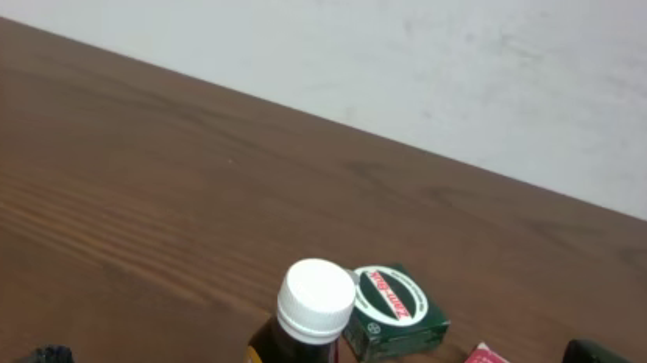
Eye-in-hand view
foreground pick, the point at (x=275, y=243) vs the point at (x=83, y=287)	The point at (x=83, y=287)
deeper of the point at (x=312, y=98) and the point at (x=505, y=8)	The point at (x=312, y=98)
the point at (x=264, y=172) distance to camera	48.5 centimetres
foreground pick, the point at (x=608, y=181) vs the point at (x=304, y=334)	The point at (x=304, y=334)
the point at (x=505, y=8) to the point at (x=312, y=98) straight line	23.2 centimetres
